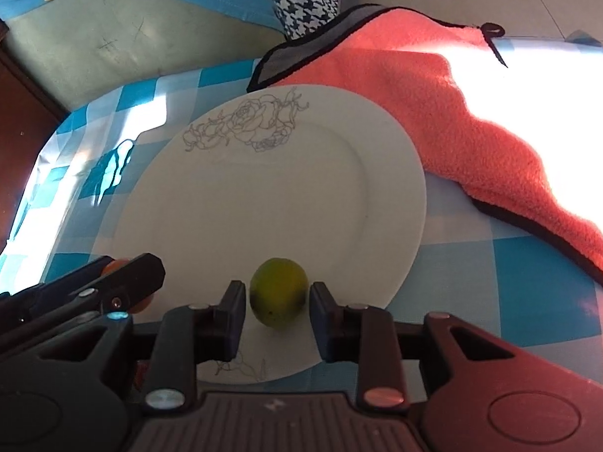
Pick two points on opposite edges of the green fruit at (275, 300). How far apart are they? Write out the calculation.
True span: about 2.7 cm
Opposite edges: (271, 327), (283, 259)
Span in the image = sqrt((283 - 271)^2 + (327 - 259)^2) = 69 px
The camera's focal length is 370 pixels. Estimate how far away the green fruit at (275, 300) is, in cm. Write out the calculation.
Depth = focal length * true span / span in the image = 370 * 2.7 / 69 = 14.5 cm
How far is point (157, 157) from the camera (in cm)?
27.9
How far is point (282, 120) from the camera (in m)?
0.256
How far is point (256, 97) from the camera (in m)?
0.272
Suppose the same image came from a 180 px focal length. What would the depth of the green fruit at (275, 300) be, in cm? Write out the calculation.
Depth = focal length * true span / span in the image = 180 * 2.7 / 69 = 7.0 cm
